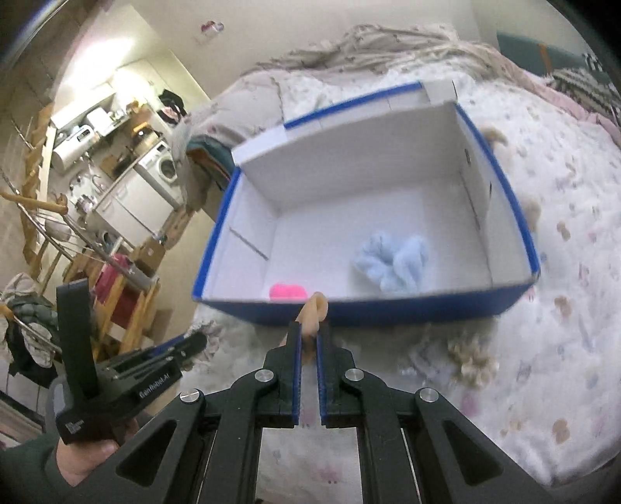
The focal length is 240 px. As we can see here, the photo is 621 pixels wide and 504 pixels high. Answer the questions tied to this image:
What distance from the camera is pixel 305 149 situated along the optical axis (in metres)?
0.30

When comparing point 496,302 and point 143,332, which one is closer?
point 496,302

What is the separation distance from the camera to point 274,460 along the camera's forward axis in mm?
209

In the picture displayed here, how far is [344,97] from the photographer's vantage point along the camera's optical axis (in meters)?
0.80

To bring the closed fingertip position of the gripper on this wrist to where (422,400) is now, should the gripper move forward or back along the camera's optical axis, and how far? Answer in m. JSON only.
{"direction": "back", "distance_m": 0.066}

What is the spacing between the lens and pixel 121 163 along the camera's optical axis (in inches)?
79.64

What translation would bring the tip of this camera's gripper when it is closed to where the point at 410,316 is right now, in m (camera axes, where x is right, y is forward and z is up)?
(0.092, 0.075, -0.008)

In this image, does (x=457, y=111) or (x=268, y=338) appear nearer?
(x=457, y=111)

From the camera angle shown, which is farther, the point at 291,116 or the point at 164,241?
the point at 164,241

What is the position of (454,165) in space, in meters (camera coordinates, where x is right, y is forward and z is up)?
(0.209, 0.273, 0.149)

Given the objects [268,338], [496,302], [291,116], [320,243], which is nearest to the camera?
[496,302]

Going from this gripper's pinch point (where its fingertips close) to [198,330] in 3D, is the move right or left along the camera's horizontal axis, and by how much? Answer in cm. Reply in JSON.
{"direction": "left", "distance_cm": 11.4}

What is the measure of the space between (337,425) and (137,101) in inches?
137.92

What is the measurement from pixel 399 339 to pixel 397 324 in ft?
0.06

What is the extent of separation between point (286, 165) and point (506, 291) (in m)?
0.32

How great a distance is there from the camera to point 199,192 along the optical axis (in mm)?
730

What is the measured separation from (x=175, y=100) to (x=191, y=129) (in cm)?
274.5

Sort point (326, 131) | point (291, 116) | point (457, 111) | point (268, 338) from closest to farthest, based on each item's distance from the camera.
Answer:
point (457, 111)
point (326, 131)
point (268, 338)
point (291, 116)

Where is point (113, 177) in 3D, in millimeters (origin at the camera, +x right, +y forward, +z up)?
(-2316, 1972, 1087)

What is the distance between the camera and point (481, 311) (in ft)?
0.58

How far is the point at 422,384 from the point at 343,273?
0.560 feet

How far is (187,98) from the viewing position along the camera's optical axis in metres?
2.52

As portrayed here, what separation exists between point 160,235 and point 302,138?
8.113 feet

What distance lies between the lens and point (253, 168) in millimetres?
346

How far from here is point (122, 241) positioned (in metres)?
1.86

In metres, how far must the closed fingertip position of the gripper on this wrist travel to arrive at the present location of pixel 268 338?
0.21

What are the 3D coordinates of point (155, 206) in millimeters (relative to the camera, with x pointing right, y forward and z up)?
(-1765, 2272, 723)
